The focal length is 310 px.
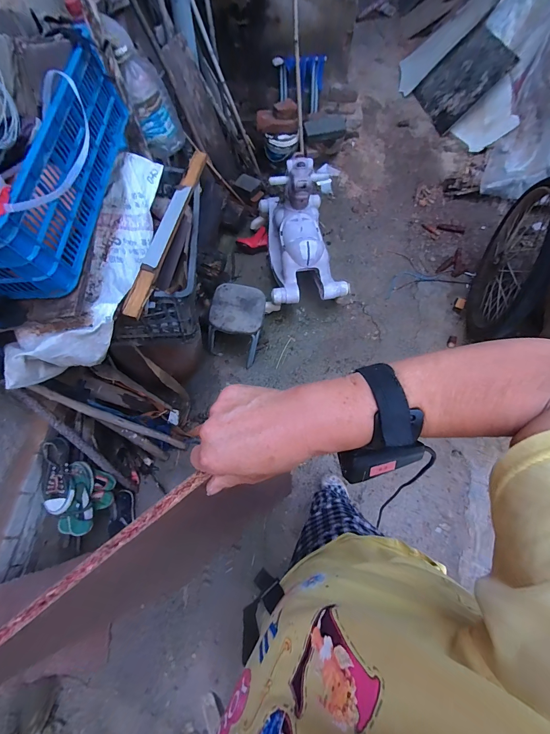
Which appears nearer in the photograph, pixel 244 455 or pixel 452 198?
pixel 244 455

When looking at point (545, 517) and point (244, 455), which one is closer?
point (545, 517)

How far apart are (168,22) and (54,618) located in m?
2.30

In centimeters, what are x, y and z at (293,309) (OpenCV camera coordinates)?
(9.3, -29.3, 160.6)

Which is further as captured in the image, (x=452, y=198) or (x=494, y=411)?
(x=452, y=198)

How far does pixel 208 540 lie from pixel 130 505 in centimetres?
32.5

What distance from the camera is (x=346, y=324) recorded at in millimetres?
1579

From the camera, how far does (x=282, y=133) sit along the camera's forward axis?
1.74 metres

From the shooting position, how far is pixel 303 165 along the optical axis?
1.33m

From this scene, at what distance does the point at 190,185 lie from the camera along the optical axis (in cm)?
84.4

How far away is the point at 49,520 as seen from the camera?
106.9cm

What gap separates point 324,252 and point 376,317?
1.402ft

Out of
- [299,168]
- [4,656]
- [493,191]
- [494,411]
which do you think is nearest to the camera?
[494,411]

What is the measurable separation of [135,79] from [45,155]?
0.78m

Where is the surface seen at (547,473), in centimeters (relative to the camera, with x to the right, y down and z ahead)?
(14.7, 5.7, 16.9)

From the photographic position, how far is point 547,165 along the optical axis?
1.70 m

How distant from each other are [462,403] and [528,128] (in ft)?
8.00

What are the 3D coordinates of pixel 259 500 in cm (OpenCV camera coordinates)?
(-6.2, 52.9, 124.1)

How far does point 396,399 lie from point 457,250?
1878 millimetres

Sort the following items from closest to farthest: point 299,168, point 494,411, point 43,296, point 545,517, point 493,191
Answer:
1. point 545,517
2. point 494,411
3. point 43,296
4. point 299,168
5. point 493,191

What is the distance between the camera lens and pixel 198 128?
5.003 ft

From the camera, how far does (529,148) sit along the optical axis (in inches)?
68.23

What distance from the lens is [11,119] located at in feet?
1.83
